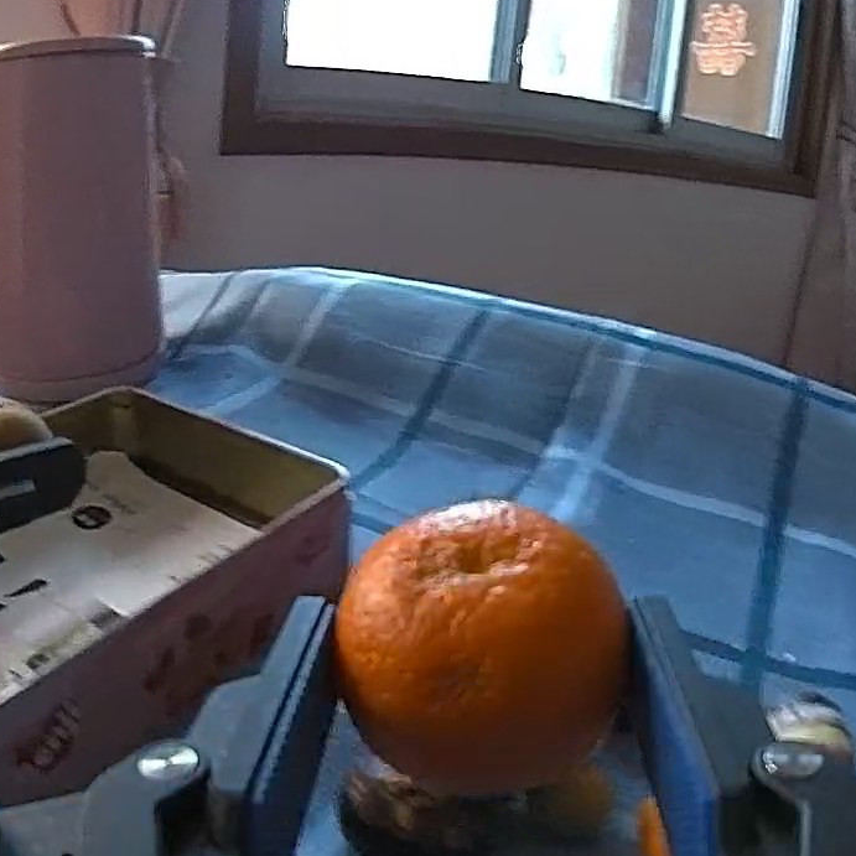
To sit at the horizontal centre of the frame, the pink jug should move right.
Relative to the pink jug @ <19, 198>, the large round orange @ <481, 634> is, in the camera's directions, 28cm right, 16cm down and 29cm back.
